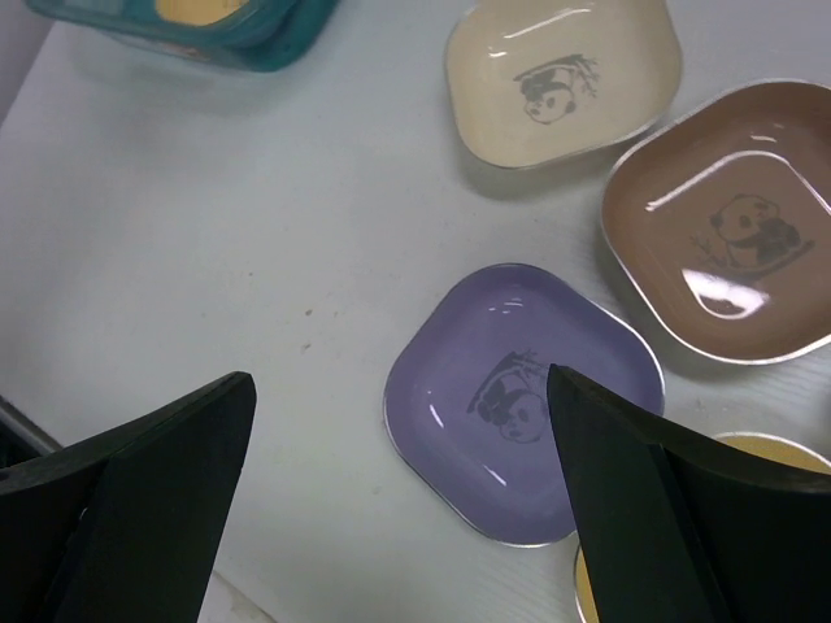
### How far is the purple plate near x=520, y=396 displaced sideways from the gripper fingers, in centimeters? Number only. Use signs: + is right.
7.0

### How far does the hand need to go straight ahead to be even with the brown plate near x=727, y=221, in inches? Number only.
6.1

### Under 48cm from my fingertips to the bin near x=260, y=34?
Yes.

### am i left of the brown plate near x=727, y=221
Yes.

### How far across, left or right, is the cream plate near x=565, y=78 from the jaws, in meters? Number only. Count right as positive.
0.112

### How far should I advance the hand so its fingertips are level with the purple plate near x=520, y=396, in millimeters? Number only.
88

